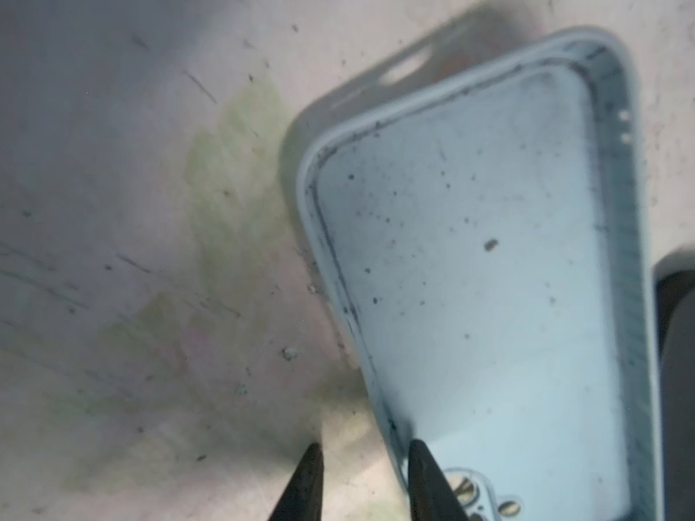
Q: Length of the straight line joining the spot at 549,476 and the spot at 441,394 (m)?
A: 0.061 m.
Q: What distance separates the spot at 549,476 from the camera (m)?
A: 0.102 m.
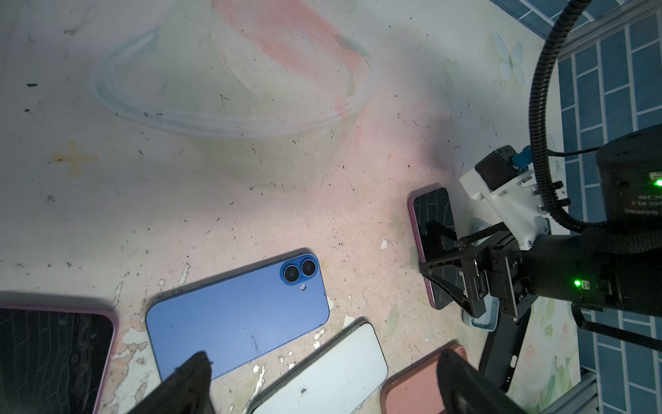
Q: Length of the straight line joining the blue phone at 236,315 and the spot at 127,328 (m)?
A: 0.077 m.
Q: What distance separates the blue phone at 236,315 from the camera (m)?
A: 0.200 m.
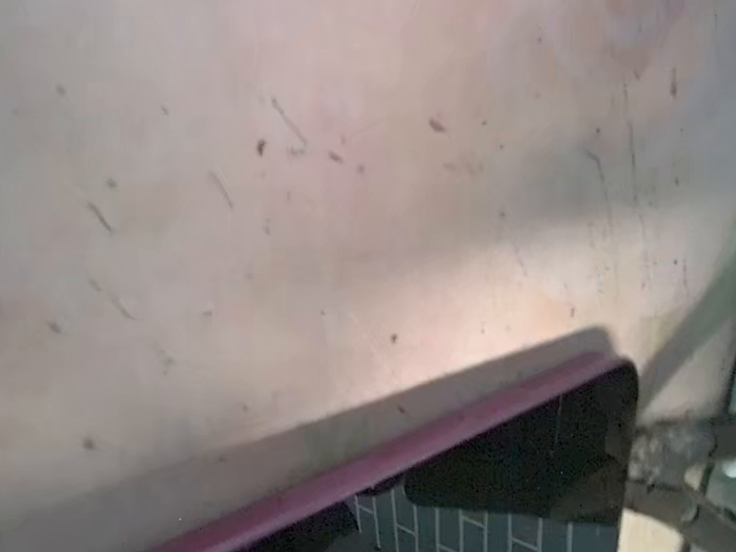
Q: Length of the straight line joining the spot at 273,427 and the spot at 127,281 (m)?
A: 0.031 m.
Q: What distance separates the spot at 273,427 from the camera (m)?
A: 0.105 m.
